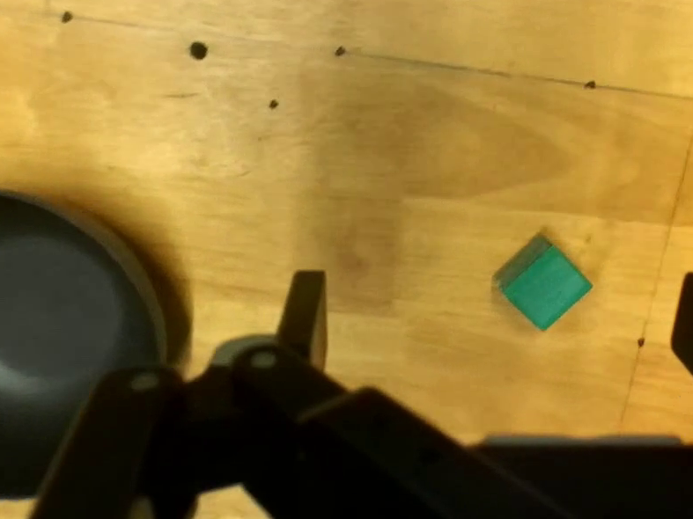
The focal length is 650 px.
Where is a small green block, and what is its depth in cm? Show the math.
Location: (544, 286)
Edge pixels: (515, 254), (568, 311)
Size in the image = √((568 − 515)² + (311 − 254)²) = 78 px
Actual size ≈ 4.3 cm
Distance from the camera = focal length × actual size ÷ size in the image = 650 × 4.3 ÷ 78 = 35.8 cm
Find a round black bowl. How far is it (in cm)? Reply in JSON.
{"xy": [41, 305], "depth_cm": 37.7}
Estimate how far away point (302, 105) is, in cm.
35.3
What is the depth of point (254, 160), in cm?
35.9
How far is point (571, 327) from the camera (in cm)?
38.7
